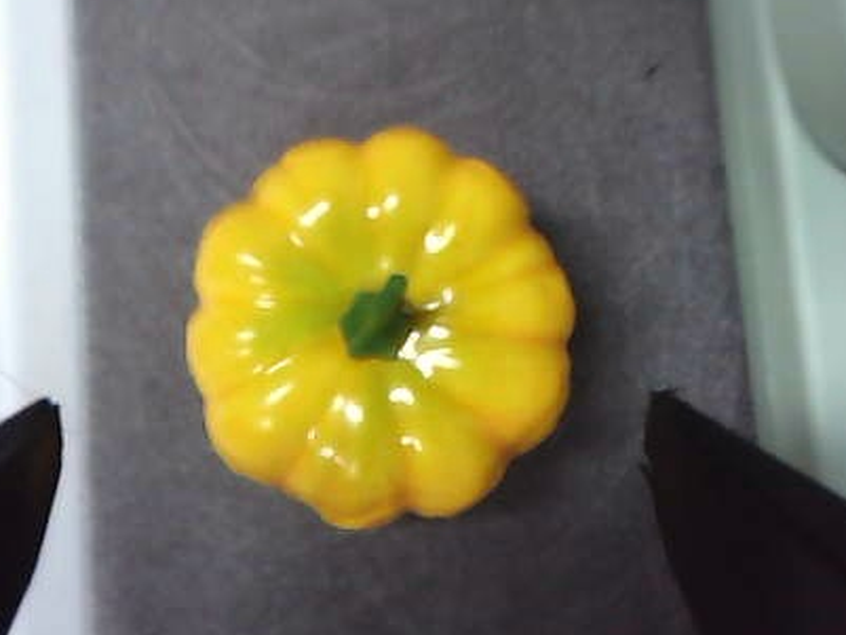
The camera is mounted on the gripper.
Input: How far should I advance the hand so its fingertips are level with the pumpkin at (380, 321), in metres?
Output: In the pointing direction, the distance still to close between the jaws and the pumpkin at (380, 321) is 0.043 m.
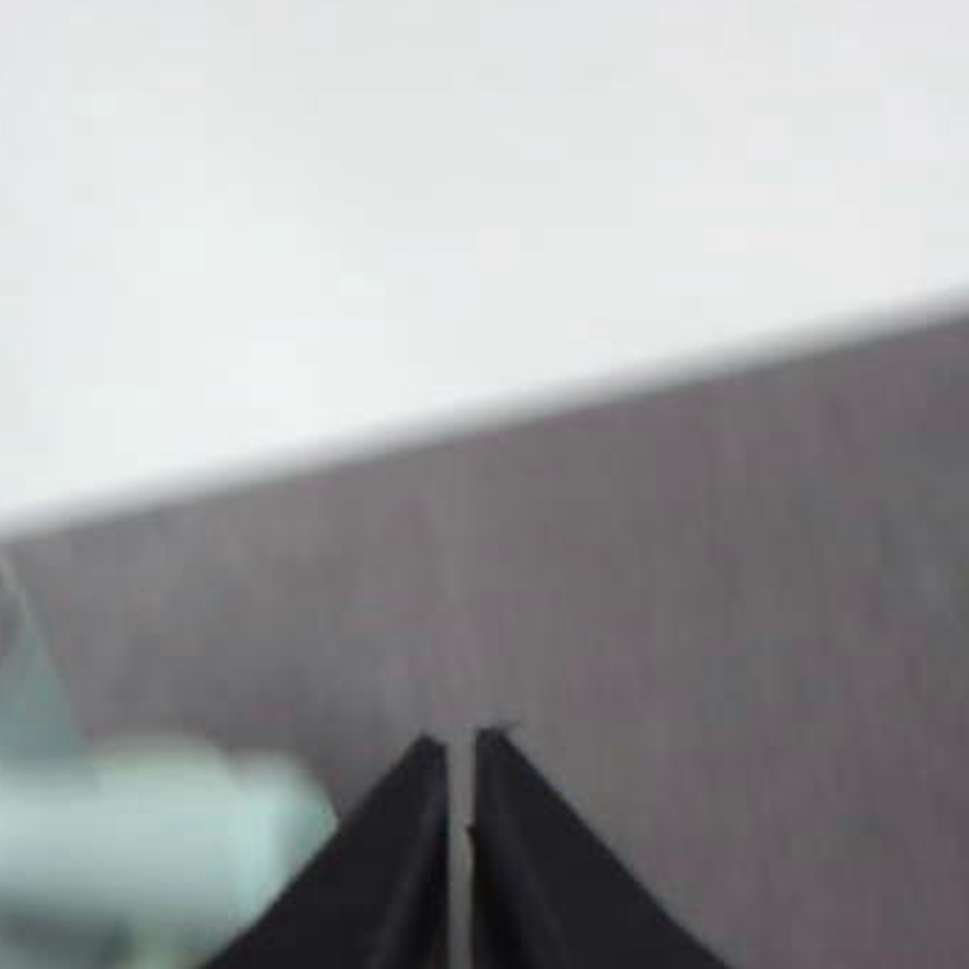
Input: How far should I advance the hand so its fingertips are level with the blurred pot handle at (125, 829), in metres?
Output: In the pointing direction, the distance still to close between the jaws and the blurred pot handle at (125, 829) is 0.108 m.
